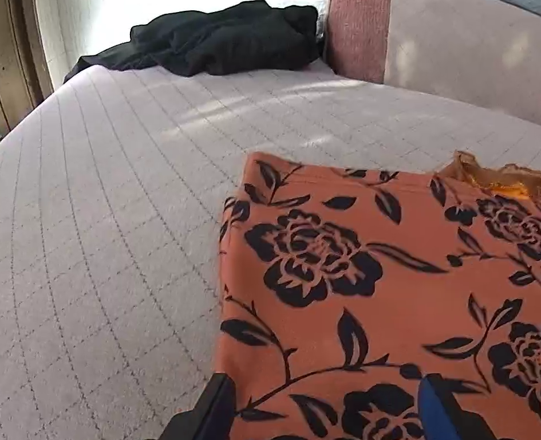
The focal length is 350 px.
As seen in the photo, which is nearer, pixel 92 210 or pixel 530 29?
pixel 92 210

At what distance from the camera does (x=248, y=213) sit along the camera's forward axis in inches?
9.68

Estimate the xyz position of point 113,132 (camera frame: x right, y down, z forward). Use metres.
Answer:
(-0.200, -0.116, 0.406)

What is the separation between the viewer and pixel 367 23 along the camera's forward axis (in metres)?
0.540

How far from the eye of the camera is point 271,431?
13.6 cm

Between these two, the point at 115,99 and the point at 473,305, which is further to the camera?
the point at 115,99

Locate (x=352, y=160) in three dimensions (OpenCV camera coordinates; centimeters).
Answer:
(8.0, -6.1, 34.2)

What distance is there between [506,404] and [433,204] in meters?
0.166

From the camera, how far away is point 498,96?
0.529 m

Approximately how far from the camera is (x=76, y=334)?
19.5 cm

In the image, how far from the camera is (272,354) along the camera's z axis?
0.168 metres

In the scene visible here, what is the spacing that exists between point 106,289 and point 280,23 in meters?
0.491

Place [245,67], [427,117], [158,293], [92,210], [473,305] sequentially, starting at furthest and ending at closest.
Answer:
[245,67], [427,117], [92,210], [158,293], [473,305]

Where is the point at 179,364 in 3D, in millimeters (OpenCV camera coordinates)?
(-53, 78, 180)

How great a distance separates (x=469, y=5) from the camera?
19.45 inches

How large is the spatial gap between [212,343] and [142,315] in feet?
0.169

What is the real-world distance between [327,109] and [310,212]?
23.9cm

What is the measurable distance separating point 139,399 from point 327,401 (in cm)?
10.2

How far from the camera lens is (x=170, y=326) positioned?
19.9 cm

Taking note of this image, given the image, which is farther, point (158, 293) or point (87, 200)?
point (87, 200)

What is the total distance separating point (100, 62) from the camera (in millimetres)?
616

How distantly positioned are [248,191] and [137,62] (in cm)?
47.6

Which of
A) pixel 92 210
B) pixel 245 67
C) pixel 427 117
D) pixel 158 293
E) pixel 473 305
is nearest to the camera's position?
pixel 473 305
